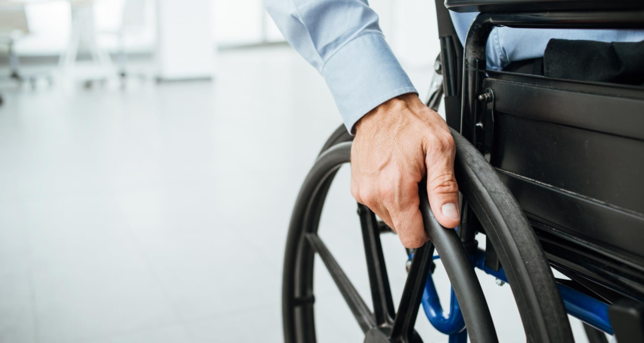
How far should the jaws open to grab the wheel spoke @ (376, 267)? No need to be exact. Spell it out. two centimetres
